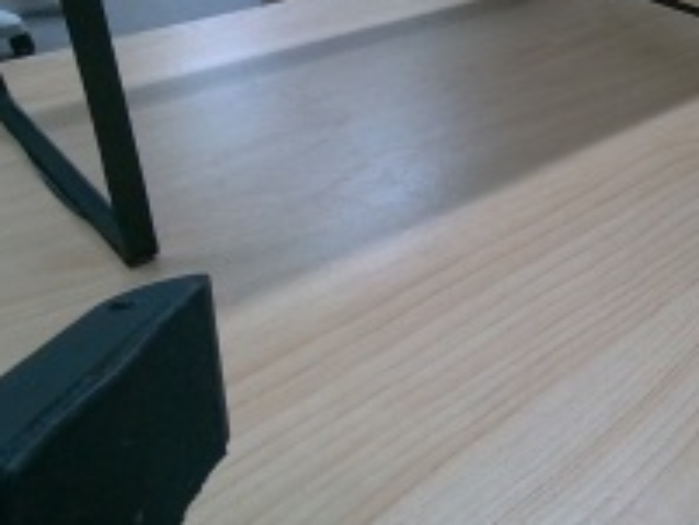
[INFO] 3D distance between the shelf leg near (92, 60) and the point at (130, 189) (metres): 0.07
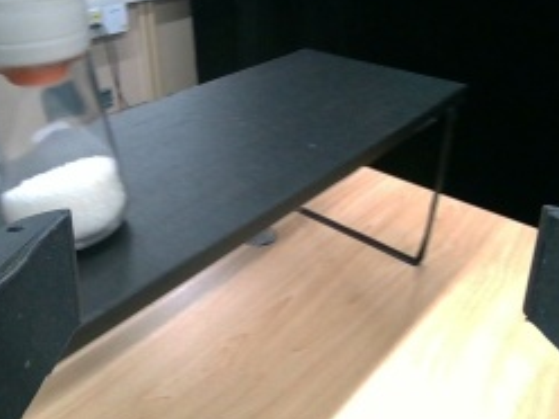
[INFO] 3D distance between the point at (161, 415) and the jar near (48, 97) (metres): 0.32
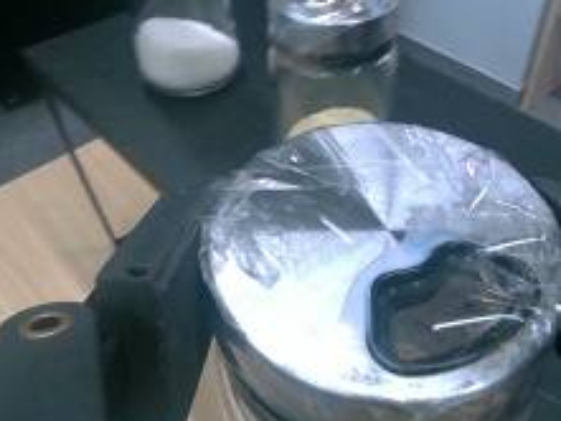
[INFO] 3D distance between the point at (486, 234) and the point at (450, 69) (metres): 1.96
